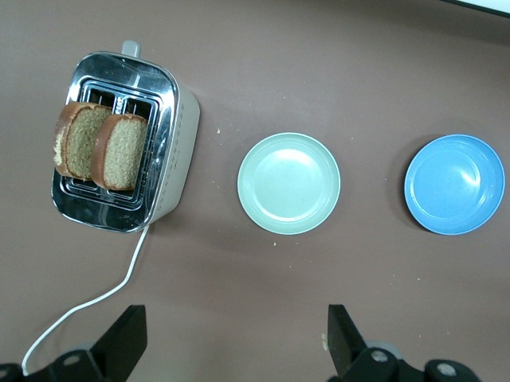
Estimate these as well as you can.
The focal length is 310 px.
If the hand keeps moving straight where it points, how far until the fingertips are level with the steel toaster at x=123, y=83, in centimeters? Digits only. 27.3
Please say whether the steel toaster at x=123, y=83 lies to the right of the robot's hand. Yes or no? No
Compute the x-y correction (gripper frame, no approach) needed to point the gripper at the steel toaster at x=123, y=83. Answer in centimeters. 17.5 left and 19.2 up
